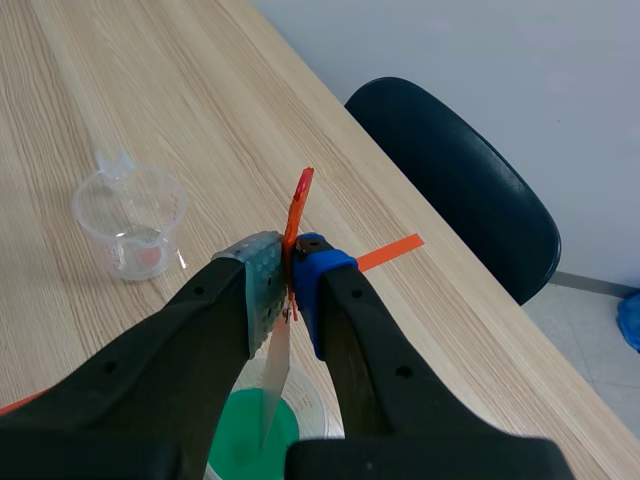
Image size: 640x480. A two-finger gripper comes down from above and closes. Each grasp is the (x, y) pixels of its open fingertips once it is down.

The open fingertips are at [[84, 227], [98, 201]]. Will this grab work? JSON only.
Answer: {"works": false, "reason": "too_narrow"}

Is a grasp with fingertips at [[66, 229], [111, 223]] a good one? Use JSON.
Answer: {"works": true}

